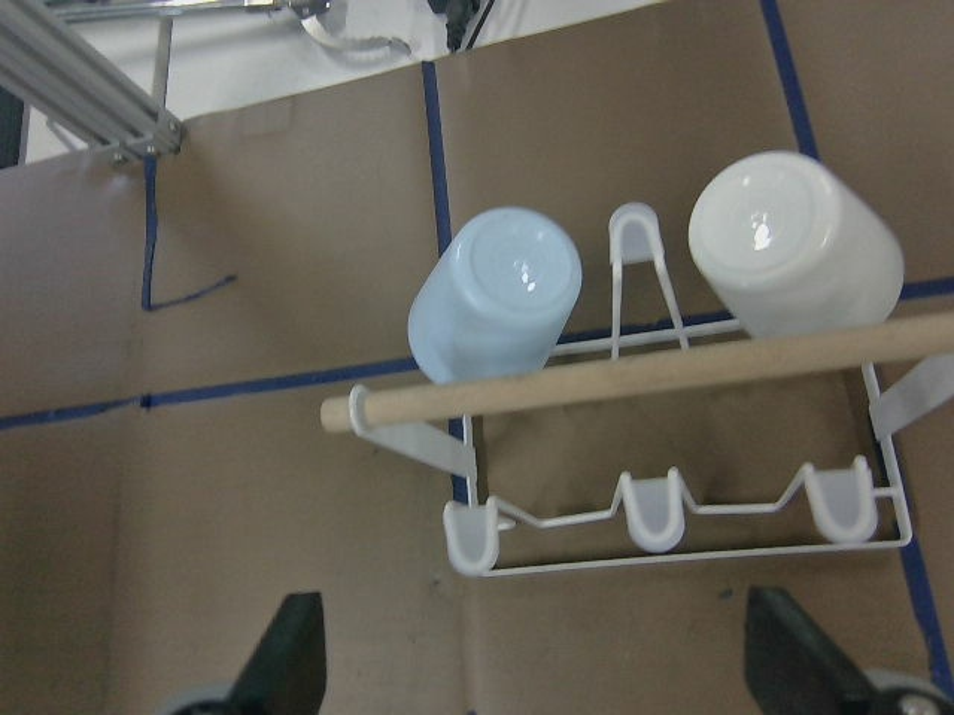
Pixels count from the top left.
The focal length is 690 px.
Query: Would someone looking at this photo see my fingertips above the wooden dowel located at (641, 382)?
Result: No.
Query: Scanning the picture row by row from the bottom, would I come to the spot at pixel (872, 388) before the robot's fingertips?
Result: No.
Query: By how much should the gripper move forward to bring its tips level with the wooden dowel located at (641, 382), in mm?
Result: Close to 88 millimeters.
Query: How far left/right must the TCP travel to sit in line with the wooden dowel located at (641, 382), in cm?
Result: I'd say 4.5 centimeters right.
